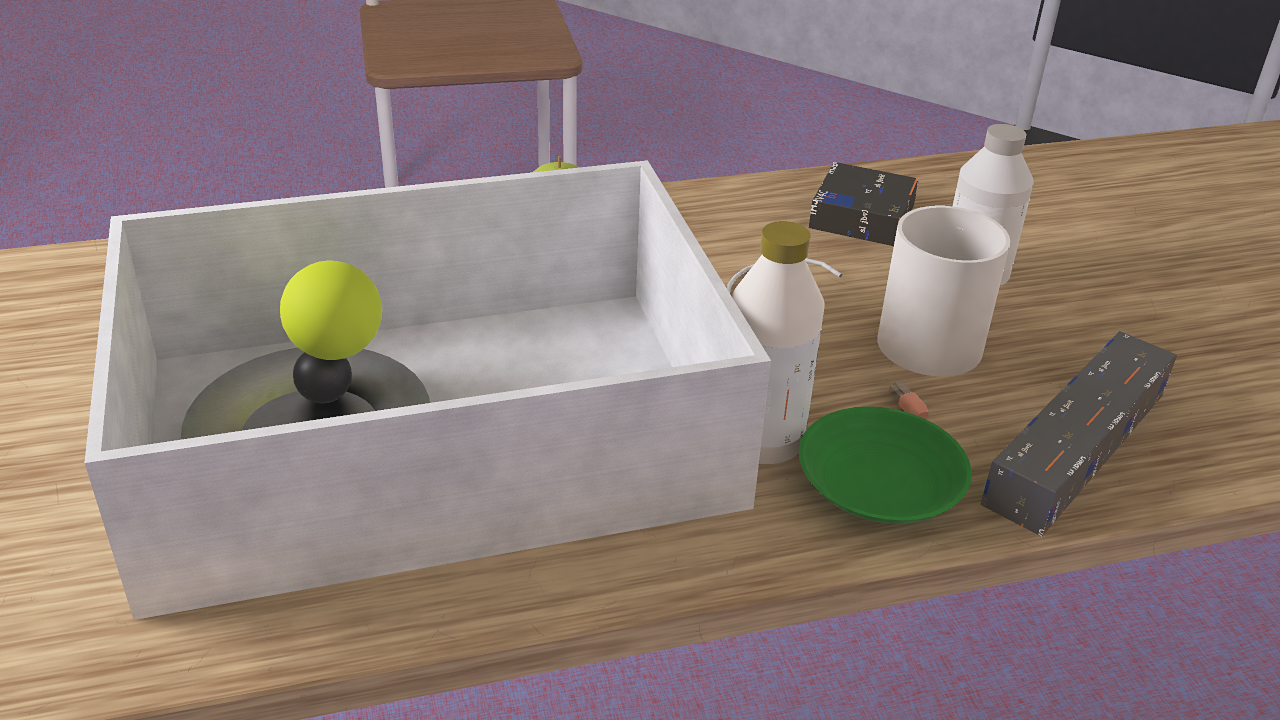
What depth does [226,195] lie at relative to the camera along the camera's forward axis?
295.4cm

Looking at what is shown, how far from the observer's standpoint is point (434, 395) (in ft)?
2.884

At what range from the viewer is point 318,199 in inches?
34.03

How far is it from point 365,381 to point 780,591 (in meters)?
0.333

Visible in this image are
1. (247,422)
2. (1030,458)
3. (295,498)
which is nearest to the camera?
(295,498)

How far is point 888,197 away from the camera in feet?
3.553

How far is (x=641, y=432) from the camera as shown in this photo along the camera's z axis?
733mm

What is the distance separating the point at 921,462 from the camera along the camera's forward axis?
2.734 feet

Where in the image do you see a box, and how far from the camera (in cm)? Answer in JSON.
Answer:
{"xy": [862, 203], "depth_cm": 107.3}

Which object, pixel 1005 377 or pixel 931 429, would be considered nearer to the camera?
pixel 931 429

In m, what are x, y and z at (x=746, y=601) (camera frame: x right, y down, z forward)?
(0.064, 0.144, 0.736)

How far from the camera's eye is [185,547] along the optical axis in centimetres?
68.8

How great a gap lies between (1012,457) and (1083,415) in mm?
74

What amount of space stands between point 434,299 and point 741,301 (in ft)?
0.893

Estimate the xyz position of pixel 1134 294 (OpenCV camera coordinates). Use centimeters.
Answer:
(41.1, -5.4, 102.3)

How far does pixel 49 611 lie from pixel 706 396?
0.401m

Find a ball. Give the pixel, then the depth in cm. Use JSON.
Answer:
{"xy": [321, 378], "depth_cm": 83.6}

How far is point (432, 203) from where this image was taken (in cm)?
89.0

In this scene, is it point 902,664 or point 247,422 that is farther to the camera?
point 902,664
